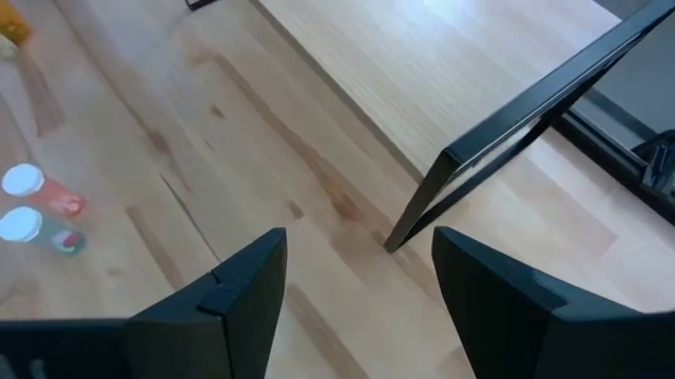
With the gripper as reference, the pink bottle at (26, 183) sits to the left.
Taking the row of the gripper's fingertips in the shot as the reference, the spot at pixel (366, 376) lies below it.
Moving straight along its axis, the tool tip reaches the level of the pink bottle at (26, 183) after 6.1 in.
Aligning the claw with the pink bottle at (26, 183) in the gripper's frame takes 10.0 in left and 1.4 in down.
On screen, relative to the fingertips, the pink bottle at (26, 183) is higher.
